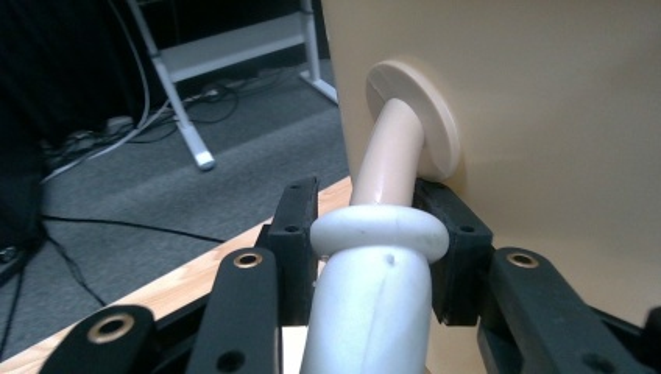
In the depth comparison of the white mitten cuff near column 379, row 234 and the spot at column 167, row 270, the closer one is the white mitten cuff near column 379, row 234.
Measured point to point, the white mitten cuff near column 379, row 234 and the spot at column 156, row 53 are 1.63 meters apart.
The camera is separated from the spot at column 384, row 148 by 0.09 meters.
